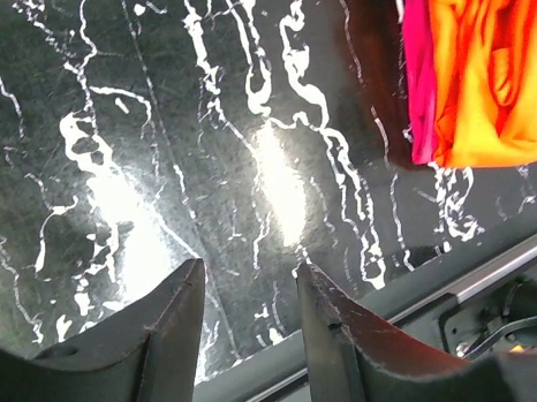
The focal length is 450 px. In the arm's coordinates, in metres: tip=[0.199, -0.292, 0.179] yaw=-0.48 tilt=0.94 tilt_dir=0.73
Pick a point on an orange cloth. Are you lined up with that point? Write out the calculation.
Orange cloth: at (528, 7)
Going straight down, the gripper lands at: (144, 243)
Error right in the picture: about 0.242 m
Error up in the picture: about 0.167 m
Picture right, in the arm's axes = (cos(yaw), sin(yaw)) = (cos(-0.48), sin(-0.48)) = (0.887, -0.462)
Picture up, in the arm's axes = (-sin(yaw), cos(yaw)) = (0.462, 0.887)
Move = error right * picture right + error up * picture up = 0.242 * (0.887, -0.462) + 0.167 * (0.462, 0.887) = (0.292, 0.036) m
New position = tip + move = (0.199, -0.292) + (0.292, 0.036) = (0.491, -0.256) m
Length of the move = sqrt(0.292^2 + 0.036^2) = 0.294 m
Lined up (within 0.02 m)? 0.294 >= 0.02, so no
